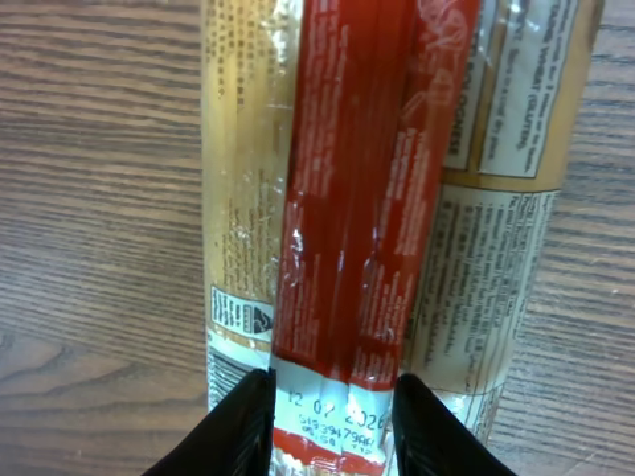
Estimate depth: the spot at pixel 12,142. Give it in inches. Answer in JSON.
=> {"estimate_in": 6.0}
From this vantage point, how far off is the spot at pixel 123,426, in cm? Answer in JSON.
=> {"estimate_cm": 18.1}
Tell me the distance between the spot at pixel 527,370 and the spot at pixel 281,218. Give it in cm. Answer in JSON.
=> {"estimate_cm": 8.6}
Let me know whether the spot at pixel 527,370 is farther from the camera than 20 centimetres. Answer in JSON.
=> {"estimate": false}
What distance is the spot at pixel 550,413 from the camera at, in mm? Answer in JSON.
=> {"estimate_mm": 124}
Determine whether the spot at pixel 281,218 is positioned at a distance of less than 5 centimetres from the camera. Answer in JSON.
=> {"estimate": false}
